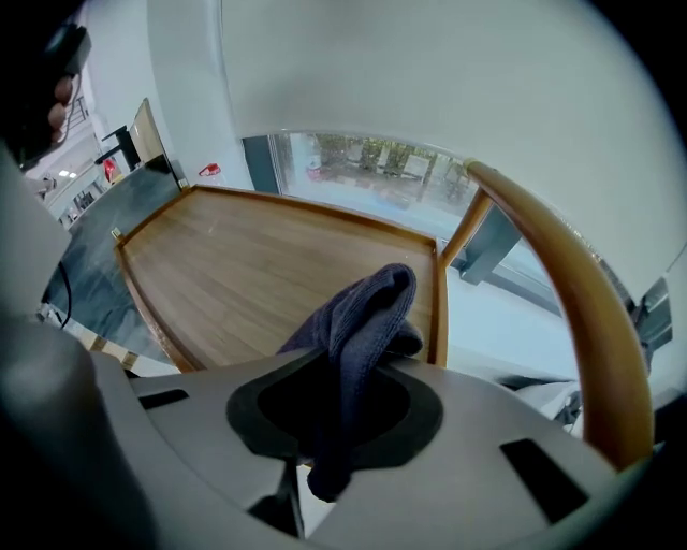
Input: Does the camera see the cloth at 360,321 from a shorter distance than the board at 248,269?
Output: Yes.
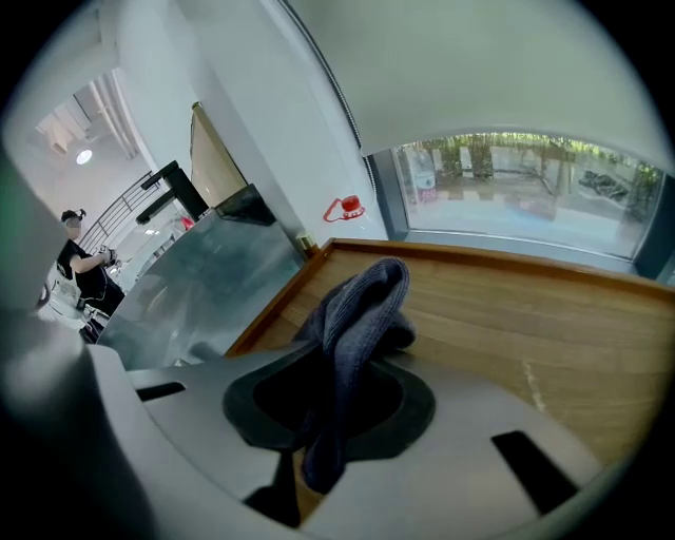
Input: Does the camera see the spot at pixel 278,200 from a shorter distance than the dark grey-blue cloth at 359,315?
Output: No.
